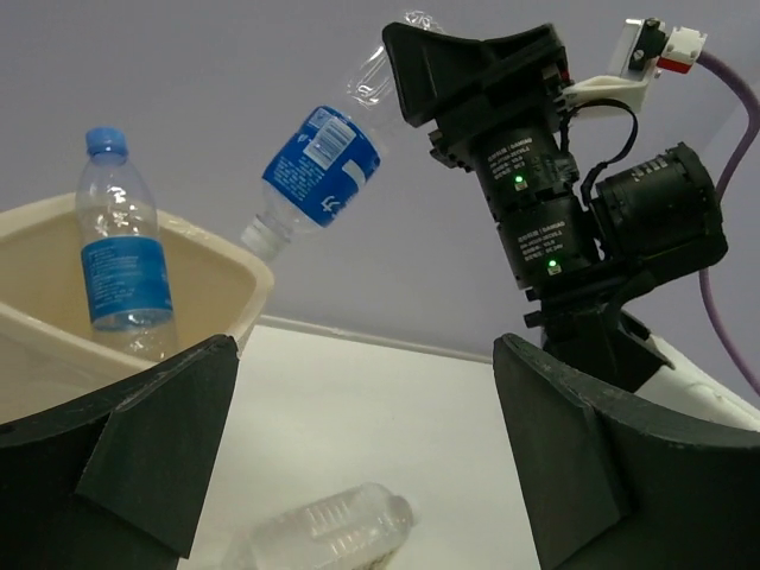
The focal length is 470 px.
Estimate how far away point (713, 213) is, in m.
0.257
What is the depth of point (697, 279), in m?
0.879
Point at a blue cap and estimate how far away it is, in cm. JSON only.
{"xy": [103, 139], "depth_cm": 40.4}
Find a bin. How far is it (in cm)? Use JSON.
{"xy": [54, 365], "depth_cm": 29.5}
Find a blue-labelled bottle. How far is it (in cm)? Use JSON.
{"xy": [336, 151], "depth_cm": 31.9}
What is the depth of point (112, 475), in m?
0.081
